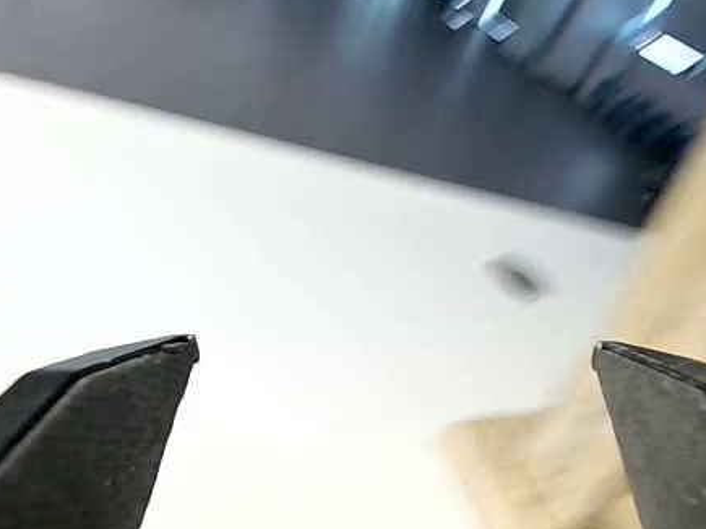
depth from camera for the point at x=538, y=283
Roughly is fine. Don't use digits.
four hundred thirty millimetres
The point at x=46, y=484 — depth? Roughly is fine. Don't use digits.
sixty-two millimetres
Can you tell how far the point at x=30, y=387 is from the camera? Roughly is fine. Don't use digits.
seventy millimetres
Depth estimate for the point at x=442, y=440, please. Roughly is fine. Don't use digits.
two hundred forty-seven millimetres
